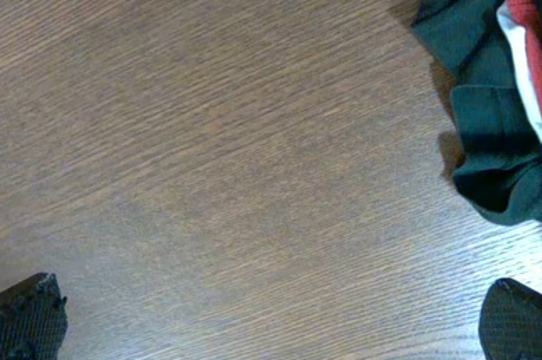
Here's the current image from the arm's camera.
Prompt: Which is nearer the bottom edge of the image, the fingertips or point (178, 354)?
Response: point (178, 354)

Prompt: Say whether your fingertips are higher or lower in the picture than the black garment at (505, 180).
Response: lower

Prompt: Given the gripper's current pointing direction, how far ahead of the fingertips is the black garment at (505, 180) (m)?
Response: about 0.136m

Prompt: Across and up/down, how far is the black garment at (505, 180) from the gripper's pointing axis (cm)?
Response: right 12.3cm, down 5.0cm

